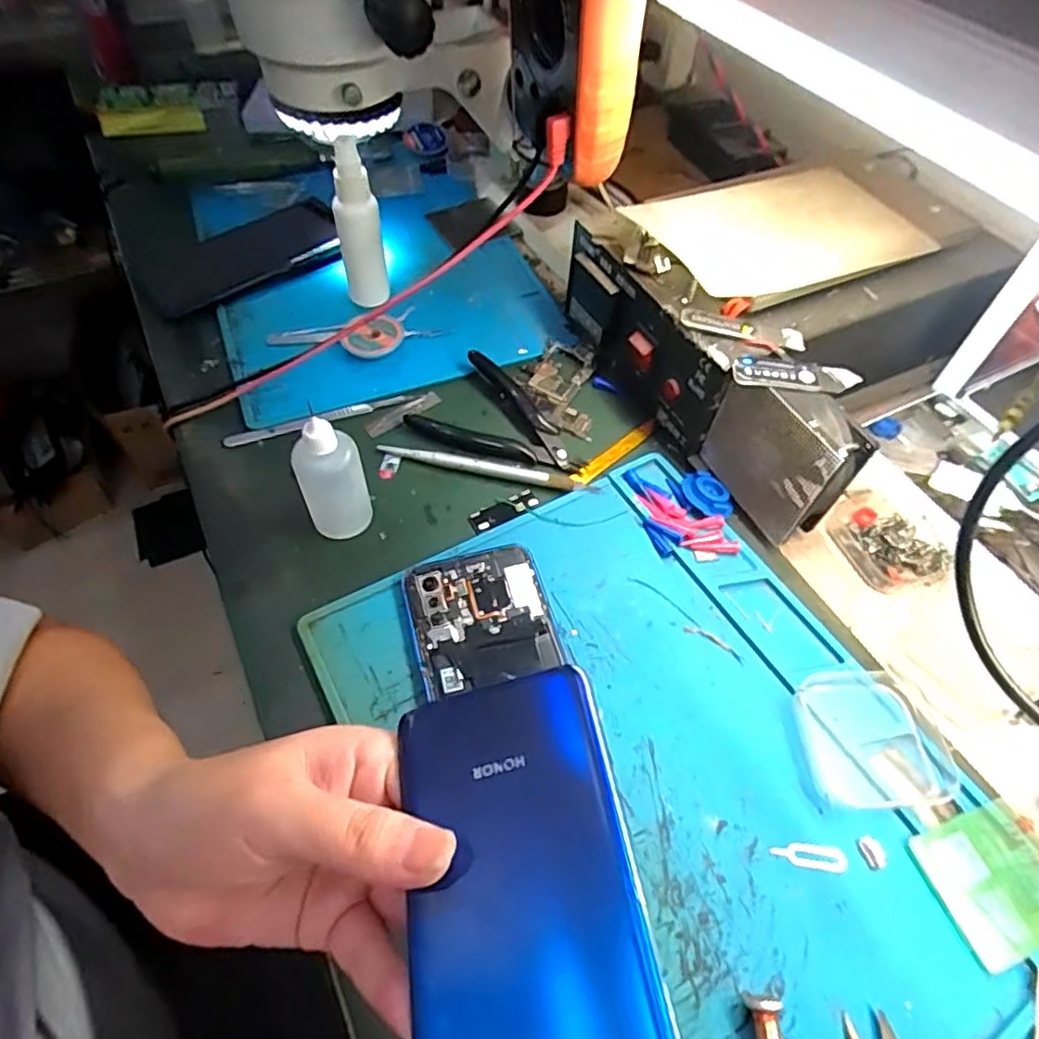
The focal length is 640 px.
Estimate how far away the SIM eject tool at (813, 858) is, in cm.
28.8
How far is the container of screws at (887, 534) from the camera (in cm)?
38.8
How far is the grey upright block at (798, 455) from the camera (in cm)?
36.9
